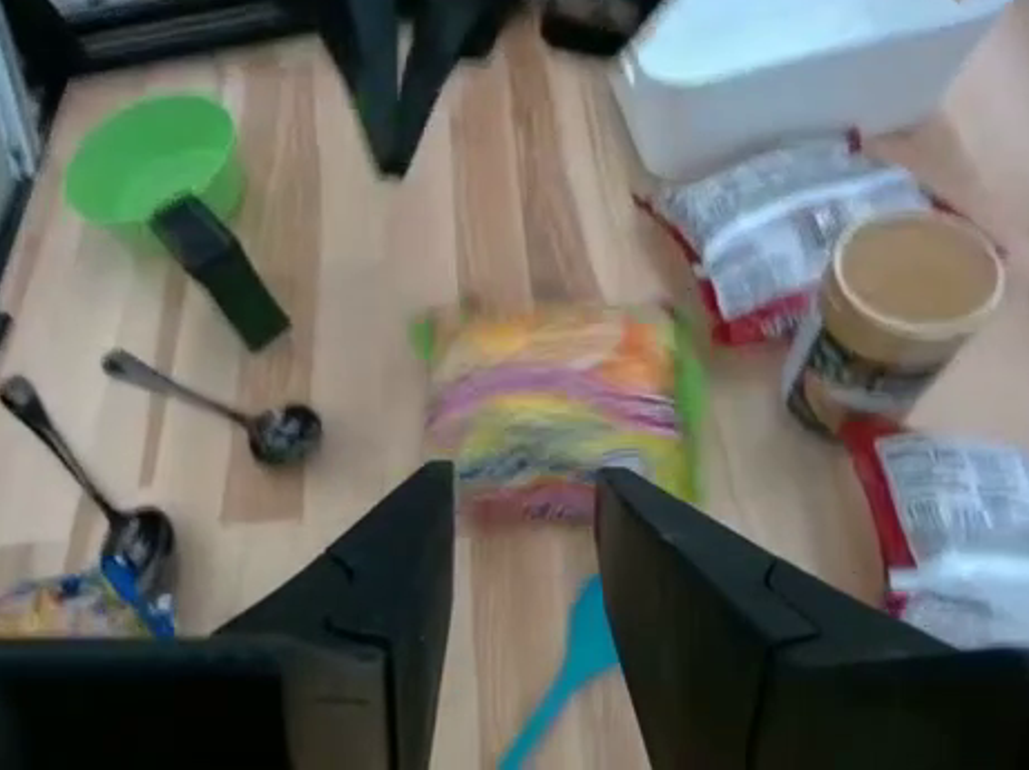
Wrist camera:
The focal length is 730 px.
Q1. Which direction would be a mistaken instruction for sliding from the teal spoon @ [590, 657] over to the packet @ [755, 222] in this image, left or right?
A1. Left

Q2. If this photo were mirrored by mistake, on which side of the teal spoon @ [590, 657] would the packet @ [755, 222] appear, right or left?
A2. Left

